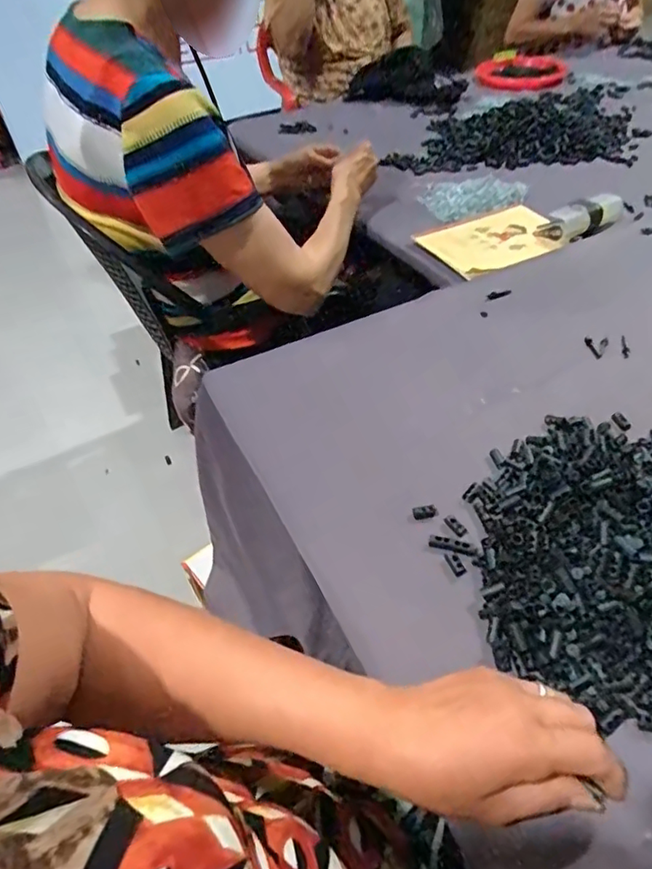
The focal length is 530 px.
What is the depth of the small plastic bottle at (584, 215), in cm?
79.7
